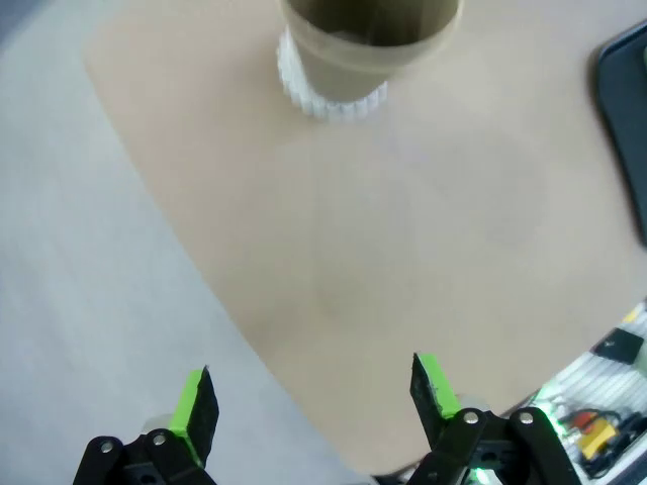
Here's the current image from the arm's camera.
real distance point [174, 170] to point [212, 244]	7.3cm
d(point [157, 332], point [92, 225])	26.9cm
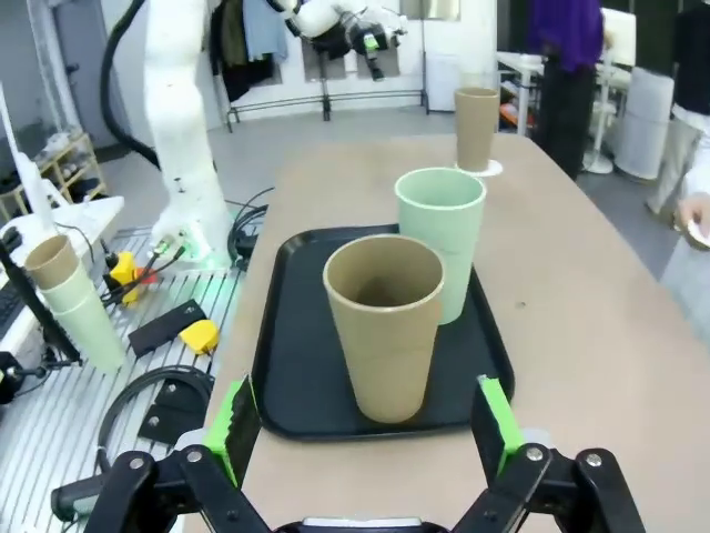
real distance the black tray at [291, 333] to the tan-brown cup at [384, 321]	22.3cm
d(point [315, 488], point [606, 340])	35.5cm
